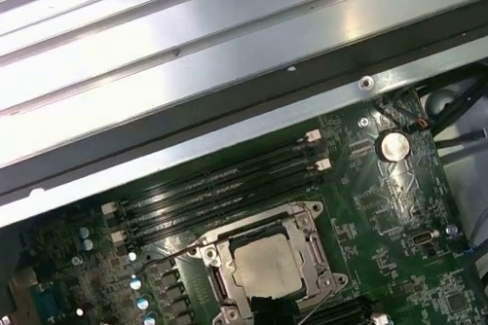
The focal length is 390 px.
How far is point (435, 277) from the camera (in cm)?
28.3
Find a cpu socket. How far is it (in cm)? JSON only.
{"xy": [267, 254], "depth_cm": 27.4}
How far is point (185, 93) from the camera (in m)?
0.306
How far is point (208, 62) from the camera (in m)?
0.306
